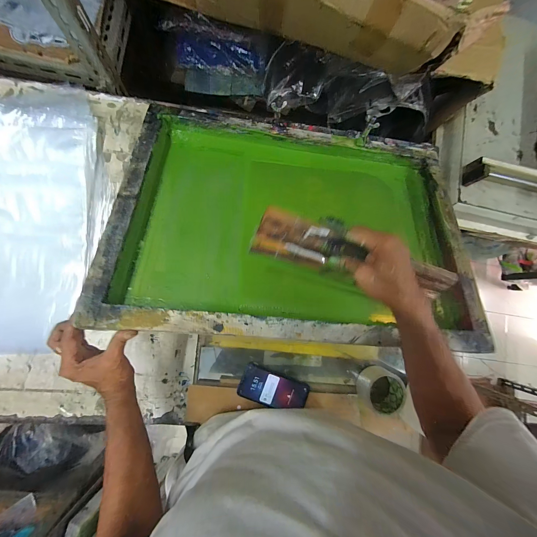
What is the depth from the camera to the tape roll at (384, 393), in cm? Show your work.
Edge pixels: (356, 390), (406, 390)
Real size across the view ~ 11.4 cm
Size in the image = 406 - 356 = 50 px
Focal length ~ 230 px
Depth = focal length * real size / size in the image = 230 * 11.4 / 50 = 52.4 cm
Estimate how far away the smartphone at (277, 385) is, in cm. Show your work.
Edge pixels: (241, 377), (306, 403)
Real size across the view ~ 15.4 cm
Size in the image = sqrt((306 - 241)**2 + (403 - 377)**2) = 70 px
Depth = focal length * real size / size in the image = 230 * 15.4 / 70 = 50.6 cm
